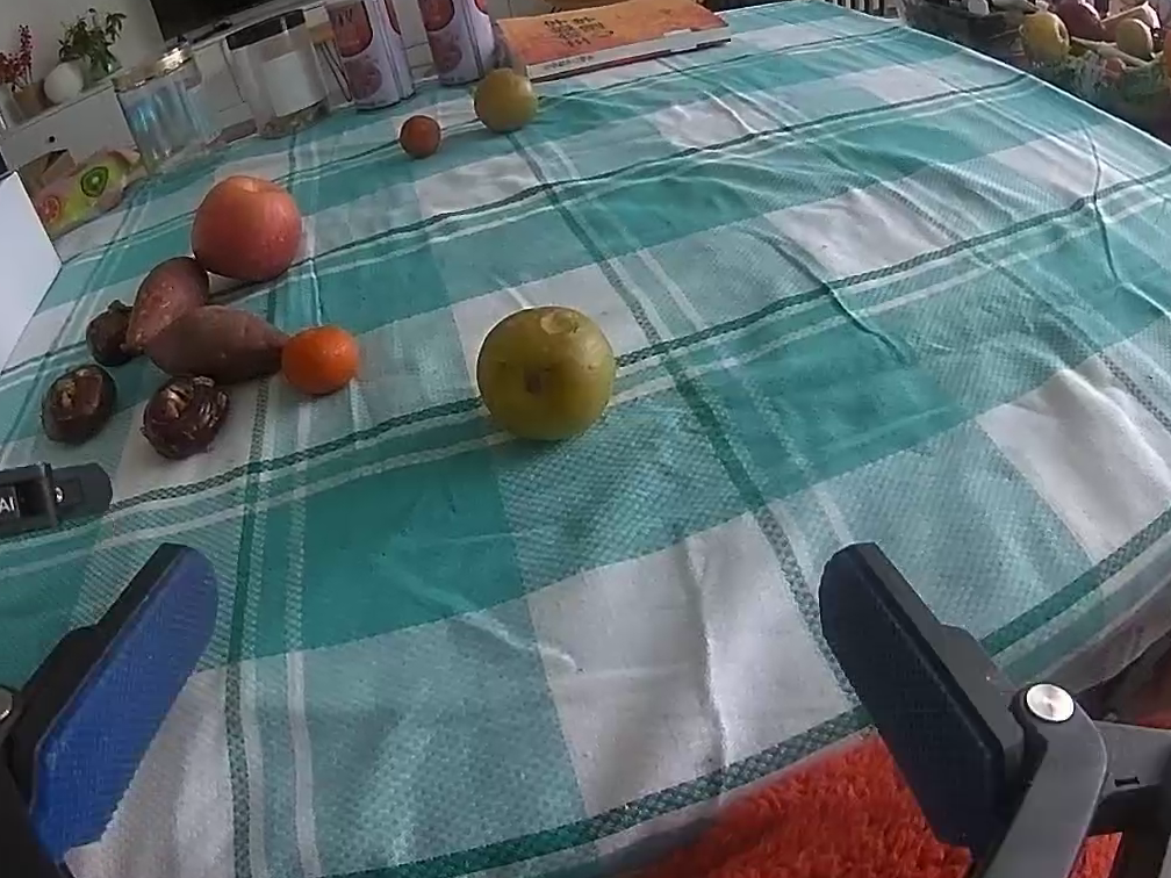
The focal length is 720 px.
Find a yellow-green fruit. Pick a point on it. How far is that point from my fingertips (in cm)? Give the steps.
Where the fingertips would meet: pixel (519, 539), depth ≈ 12.9 cm
Yellow-green fruit: pixel (545, 364), depth ≈ 24.1 cm
Forward = object depth − fingertip depth = 24.1 − 12.9 = 11.2 cm
Right of the fingertips ≈ 1.0 cm
Down from the fingertips ≈ -2.9 cm
Distance = √(forward² + right² + down²) = √(11.2² + 1.0² + (-2.9)²) = 11.6 cm
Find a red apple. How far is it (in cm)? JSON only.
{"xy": [248, 228], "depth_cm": 38.5}
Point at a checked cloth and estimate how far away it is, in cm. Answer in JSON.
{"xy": [899, 295], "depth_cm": 28.3}
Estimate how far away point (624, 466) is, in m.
0.243
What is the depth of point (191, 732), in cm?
18.4
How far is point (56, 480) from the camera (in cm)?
17.5
